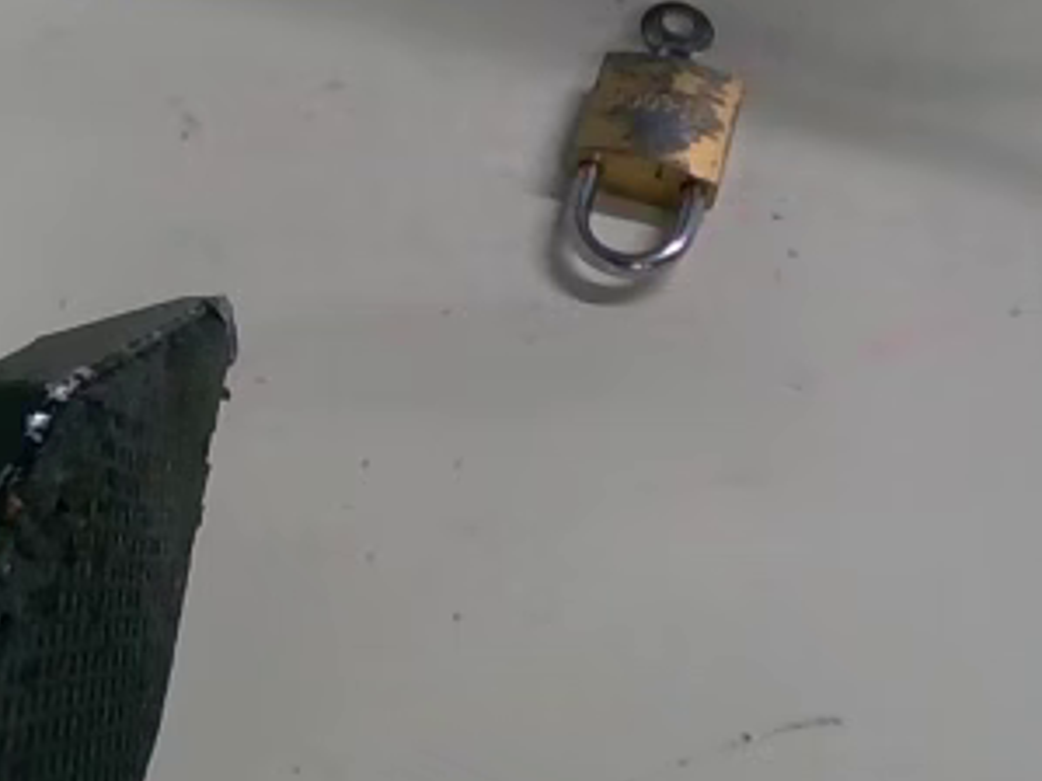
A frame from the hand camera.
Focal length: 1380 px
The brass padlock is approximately 2.2 centimeters in width.
